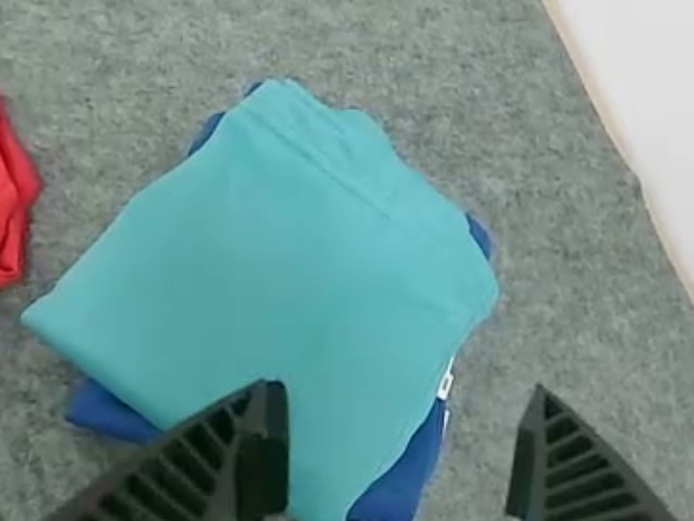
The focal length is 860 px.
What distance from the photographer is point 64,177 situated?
0.388 m

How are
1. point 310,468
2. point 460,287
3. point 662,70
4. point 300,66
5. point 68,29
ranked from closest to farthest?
point 310,468
point 460,287
point 68,29
point 300,66
point 662,70

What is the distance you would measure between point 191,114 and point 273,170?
0.093 meters

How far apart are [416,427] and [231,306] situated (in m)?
0.084

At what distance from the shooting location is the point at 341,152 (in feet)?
1.244

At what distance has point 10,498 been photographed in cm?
32.0

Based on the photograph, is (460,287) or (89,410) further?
(460,287)

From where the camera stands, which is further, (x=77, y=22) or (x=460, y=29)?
(x=460, y=29)

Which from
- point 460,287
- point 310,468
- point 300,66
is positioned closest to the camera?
point 310,468

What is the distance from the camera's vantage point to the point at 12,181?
0.364 metres

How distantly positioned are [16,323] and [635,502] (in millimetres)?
298

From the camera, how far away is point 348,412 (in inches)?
12.73

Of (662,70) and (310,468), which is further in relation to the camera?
(662,70)

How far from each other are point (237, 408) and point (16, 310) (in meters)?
0.255

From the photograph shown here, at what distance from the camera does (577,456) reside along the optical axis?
0.113 m

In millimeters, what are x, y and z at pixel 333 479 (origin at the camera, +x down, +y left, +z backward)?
(78, 5, -308)

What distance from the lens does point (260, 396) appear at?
0.422 ft

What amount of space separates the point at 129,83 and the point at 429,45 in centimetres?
19.5

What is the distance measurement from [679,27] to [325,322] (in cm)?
32.9

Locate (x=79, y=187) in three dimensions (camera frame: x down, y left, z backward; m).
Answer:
(-0.033, 0.120, -0.389)

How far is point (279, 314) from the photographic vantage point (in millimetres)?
334

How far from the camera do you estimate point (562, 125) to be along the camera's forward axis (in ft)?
1.810

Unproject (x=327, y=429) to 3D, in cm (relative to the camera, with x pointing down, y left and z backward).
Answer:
(6.2, 0.7, -31.7)
